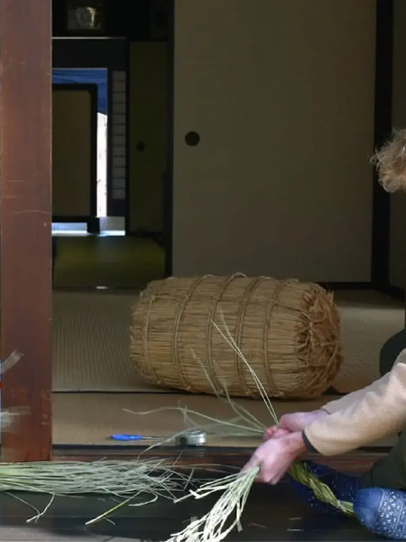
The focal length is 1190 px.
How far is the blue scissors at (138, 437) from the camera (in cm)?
335.0
